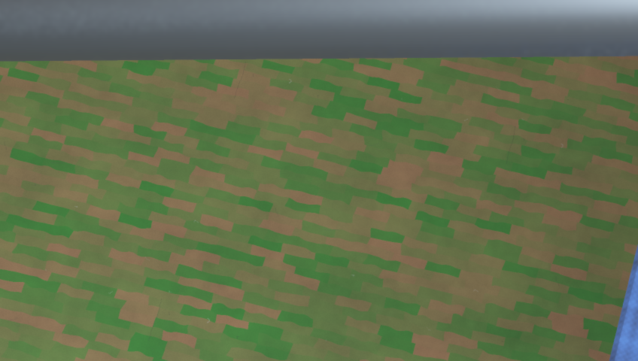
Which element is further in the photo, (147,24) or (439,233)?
(439,233)

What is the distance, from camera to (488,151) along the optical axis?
2.056 meters

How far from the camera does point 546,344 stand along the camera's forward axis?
1.963m

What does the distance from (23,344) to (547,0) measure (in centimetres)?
140.4

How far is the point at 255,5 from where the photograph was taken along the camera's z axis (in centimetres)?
64.0

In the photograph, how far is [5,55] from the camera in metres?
0.688

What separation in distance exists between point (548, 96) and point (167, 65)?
0.335 m

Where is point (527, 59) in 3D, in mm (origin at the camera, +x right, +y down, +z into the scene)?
(183, -107, 2104)

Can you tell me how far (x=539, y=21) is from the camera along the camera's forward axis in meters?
0.609

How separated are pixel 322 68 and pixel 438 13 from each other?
148.2 centimetres

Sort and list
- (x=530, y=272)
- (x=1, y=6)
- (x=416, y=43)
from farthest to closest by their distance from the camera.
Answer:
1. (x=530, y=272)
2. (x=1, y=6)
3. (x=416, y=43)

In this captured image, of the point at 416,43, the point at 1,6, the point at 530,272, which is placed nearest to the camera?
the point at 416,43

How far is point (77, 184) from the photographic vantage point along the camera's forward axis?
2040mm

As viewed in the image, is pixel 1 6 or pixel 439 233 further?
pixel 439 233

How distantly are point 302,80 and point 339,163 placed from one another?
9.0 centimetres

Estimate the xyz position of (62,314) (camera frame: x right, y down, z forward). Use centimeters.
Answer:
(-21.2, 11.1, 197.8)

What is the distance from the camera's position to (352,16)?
62.9cm

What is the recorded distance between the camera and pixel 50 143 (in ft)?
6.762

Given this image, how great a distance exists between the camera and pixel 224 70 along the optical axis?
2098 mm

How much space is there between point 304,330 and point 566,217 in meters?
0.246

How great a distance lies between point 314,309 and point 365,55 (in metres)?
1.344

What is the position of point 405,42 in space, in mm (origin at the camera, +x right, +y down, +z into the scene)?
(23, -36, 630)
